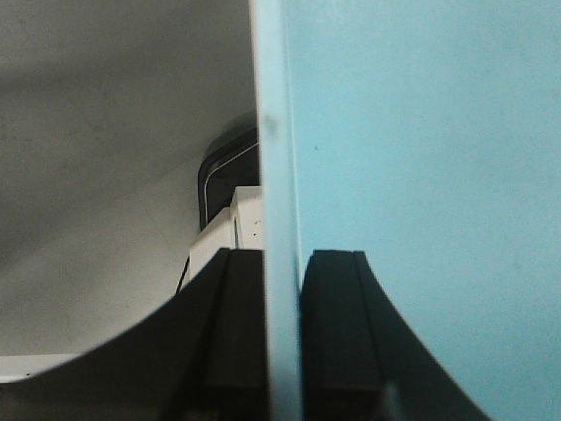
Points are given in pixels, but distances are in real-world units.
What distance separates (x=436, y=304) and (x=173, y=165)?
90.1cm

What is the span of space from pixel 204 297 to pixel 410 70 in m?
0.124

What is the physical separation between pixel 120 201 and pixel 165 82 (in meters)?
0.271

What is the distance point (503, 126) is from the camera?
17.8 centimetres

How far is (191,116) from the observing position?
1.002m

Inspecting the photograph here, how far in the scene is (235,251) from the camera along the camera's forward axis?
11.3 centimetres

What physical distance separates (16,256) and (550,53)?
1.110 m

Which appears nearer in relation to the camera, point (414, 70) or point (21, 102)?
point (414, 70)

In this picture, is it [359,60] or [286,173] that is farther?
[359,60]

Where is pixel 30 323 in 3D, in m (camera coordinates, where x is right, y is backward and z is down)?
(-0.554, -1.107, 0.248)

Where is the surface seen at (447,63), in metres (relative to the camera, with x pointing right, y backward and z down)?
(0.061, -0.174, -0.054)

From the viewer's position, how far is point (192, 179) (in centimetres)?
104.3

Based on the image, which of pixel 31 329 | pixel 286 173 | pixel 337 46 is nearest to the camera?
pixel 286 173

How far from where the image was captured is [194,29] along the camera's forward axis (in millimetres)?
946

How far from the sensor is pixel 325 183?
19.0 cm

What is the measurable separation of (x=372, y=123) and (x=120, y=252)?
39.13 inches

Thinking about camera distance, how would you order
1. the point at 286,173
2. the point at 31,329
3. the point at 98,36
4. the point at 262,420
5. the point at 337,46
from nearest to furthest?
the point at 262,420 → the point at 286,173 → the point at 337,46 → the point at 98,36 → the point at 31,329

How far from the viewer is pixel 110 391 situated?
0.063 meters

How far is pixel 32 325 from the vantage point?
43.65 inches

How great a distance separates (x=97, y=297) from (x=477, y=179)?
0.977m

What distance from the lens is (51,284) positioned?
1083 mm

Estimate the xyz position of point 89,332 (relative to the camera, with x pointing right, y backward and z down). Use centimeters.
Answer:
(-40.1, -104.8, 25.6)
